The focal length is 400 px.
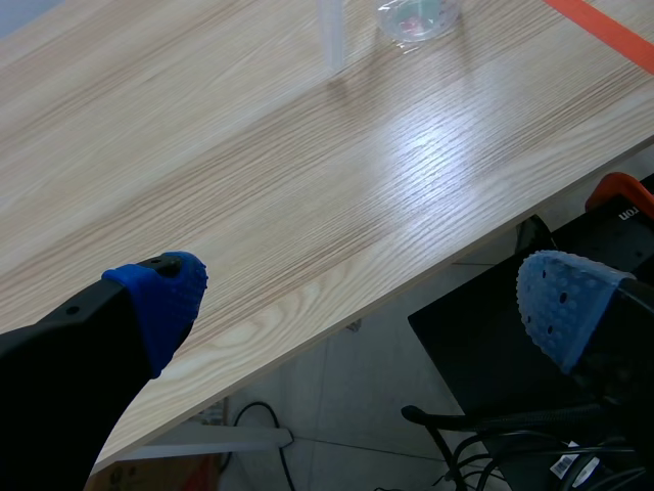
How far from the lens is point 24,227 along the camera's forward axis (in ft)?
1.263

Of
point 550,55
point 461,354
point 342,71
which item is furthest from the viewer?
point 461,354

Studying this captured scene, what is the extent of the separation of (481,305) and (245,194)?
0.308m

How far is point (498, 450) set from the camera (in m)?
0.414

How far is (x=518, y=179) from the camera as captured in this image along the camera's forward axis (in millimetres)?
275

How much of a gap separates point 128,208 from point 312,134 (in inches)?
7.01

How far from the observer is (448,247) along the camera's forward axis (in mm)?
269

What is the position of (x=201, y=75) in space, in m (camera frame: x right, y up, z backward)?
(-0.130, 0.181, -0.406)

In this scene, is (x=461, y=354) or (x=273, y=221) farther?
(x=461, y=354)

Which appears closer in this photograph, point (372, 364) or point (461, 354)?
point (461, 354)

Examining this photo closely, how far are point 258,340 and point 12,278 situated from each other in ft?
0.841

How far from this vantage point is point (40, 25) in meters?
0.532

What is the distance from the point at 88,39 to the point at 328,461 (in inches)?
35.13

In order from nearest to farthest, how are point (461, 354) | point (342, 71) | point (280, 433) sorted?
point (342, 71), point (461, 354), point (280, 433)

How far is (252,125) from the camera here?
359mm

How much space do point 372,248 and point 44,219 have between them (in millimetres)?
321

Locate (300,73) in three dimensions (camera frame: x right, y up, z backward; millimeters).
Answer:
(-27, 166, -369)

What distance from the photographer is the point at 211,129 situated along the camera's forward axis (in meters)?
0.371

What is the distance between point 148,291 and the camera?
3.52 inches

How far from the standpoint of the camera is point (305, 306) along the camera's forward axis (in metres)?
0.279

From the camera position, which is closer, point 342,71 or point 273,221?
point 273,221

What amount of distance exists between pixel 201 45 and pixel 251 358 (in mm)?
340

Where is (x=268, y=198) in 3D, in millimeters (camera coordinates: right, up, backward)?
(-50, 44, -323)
